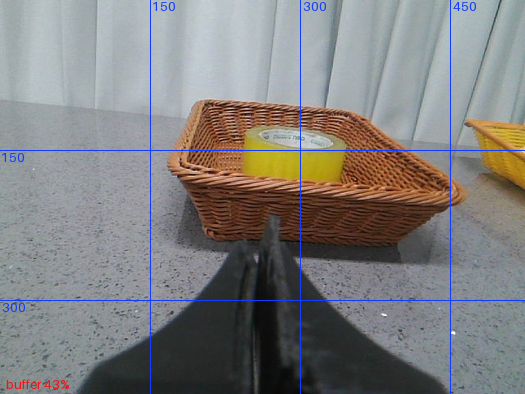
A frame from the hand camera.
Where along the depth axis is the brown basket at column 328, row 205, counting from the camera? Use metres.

0.308

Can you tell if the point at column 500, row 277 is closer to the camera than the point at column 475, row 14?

yes

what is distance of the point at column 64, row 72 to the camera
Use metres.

0.731

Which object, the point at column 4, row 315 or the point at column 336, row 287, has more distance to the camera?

point at column 336, row 287

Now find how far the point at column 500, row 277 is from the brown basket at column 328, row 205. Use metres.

0.159

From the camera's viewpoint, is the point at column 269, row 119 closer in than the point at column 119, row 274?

no

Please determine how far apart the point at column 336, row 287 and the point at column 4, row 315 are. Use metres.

0.210

